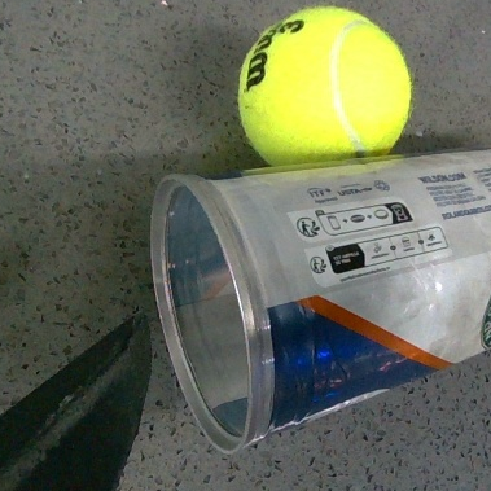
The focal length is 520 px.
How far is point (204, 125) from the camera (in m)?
0.220
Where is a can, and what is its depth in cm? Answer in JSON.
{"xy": [318, 286], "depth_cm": 12.5}
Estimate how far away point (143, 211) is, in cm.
19.1
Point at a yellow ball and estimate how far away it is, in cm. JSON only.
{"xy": [324, 79], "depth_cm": 18.0}
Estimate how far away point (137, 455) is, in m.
0.156
